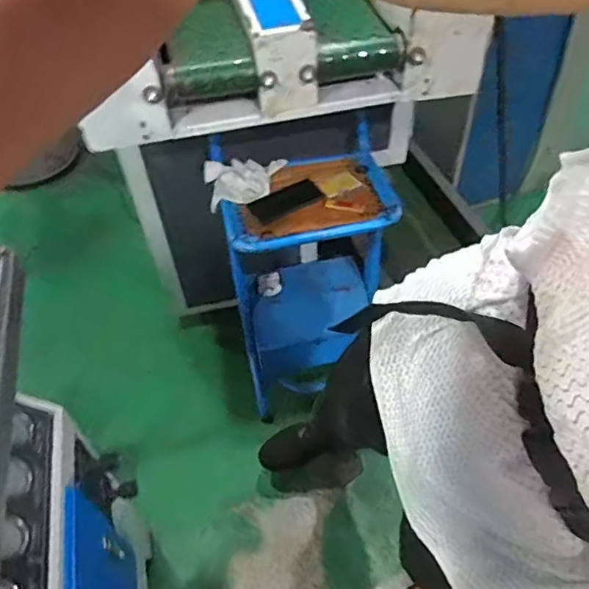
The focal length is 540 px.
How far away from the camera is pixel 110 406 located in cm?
163.9

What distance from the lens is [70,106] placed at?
0.670 ft

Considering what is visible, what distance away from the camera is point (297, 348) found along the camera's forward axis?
1458 millimetres

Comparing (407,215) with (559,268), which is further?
(407,215)

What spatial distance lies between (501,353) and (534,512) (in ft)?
0.37

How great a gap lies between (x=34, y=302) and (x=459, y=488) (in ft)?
5.18

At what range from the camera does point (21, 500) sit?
72.3 cm

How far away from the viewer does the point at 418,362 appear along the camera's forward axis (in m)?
0.50

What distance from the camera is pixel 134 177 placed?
4.361ft

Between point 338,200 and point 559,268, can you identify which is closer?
point 559,268

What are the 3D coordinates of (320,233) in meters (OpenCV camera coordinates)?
(0.054, -0.127, 1.123)

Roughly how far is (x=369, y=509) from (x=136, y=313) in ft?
3.27

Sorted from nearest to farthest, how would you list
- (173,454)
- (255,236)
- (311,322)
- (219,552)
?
(255,236) < (219,552) < (311,322) < (173,454)

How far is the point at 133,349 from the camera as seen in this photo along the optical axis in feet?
5.81

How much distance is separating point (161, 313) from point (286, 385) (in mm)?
639

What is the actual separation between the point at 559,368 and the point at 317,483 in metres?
1.15

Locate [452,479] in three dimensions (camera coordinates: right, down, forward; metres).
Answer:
(0.128, 0.151, 0.438)

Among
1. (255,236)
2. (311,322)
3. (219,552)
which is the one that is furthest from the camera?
(311,322)

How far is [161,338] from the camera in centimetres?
183.3

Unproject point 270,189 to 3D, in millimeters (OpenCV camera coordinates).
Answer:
(-53, -234, 1191)

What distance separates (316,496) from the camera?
1.36 metres

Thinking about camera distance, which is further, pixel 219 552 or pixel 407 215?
pixel 407 215

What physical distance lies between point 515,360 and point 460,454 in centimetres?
9.5
